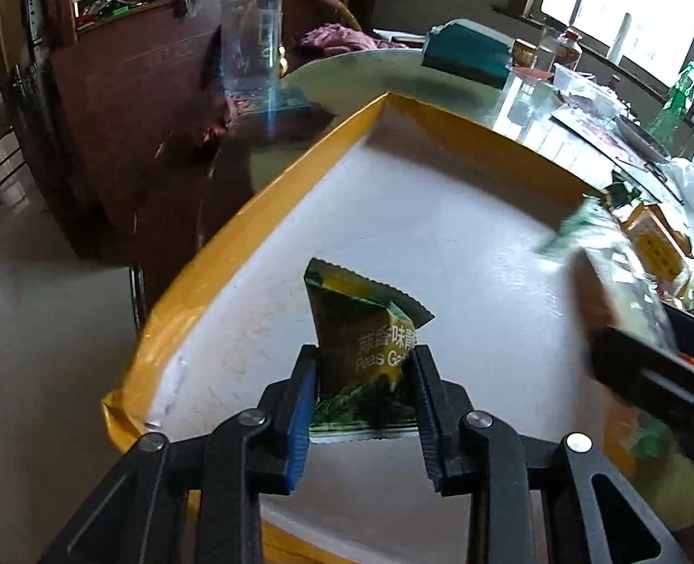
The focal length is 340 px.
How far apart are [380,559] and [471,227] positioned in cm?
21.7

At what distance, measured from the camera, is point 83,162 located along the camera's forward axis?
80.4 cm

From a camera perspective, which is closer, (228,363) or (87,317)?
(228,363)

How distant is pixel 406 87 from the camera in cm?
45.2

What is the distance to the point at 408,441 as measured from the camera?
14.5 centimetres

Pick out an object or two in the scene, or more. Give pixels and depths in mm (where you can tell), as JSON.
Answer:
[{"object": "green bottle", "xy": [674, 100]}, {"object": "green pea snack packet", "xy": [360, 342], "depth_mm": 120}, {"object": "yellow-rimmed white tray", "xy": [268, 195], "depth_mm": 177}, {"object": "teal box", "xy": [468, 51], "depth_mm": 419}, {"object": "clear jug", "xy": [251, 45]}]

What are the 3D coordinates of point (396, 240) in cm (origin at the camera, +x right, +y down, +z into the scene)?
(3.2, -2.7, 21.6)

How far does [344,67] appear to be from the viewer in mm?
462

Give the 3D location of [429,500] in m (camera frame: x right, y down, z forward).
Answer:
(0.036, 0.100, 0.127)

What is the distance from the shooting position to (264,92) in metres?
0.346

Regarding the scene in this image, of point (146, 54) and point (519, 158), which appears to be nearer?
point (519, 158)

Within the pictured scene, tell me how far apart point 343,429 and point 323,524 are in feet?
0.186

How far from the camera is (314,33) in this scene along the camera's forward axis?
54.3cm

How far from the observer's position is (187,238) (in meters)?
0.238

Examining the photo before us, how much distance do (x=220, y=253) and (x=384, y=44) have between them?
0.646 m

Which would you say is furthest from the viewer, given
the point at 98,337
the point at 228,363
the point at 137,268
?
the point at 98,337

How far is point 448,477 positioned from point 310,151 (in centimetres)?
19.2

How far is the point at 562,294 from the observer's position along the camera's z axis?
21.0cm
